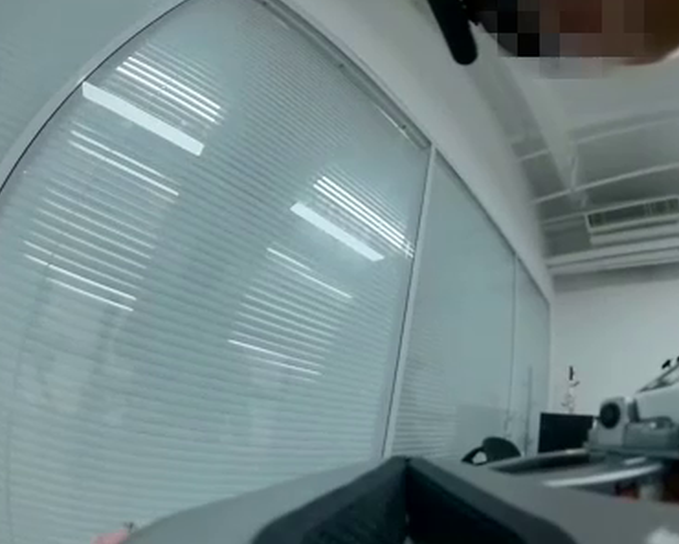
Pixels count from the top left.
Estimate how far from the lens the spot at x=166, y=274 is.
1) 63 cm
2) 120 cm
1)

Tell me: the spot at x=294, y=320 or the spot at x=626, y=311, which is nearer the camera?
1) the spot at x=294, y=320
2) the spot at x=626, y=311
1)

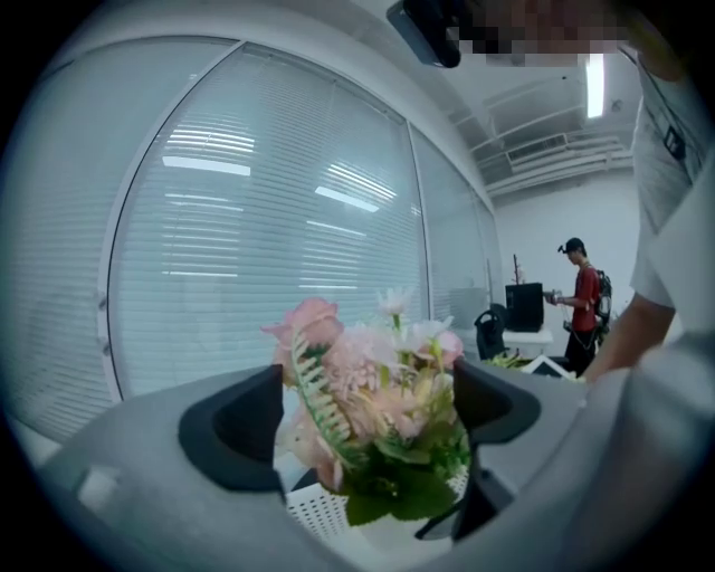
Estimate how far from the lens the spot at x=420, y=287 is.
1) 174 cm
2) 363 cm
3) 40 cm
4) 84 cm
4)

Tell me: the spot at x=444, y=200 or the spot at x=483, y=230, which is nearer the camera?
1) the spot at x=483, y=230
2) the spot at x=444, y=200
2)

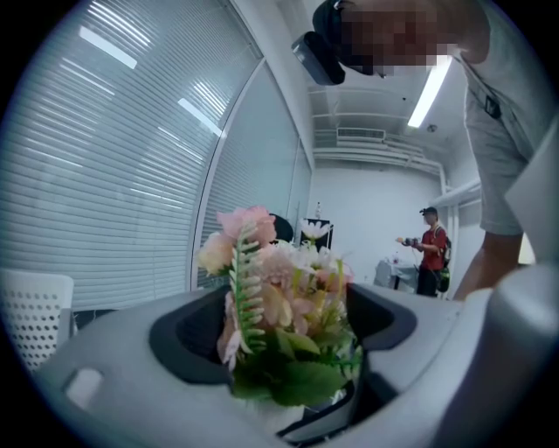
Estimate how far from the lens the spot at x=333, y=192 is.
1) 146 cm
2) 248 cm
2)

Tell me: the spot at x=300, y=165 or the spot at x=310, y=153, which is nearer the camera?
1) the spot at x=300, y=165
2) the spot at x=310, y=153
1)

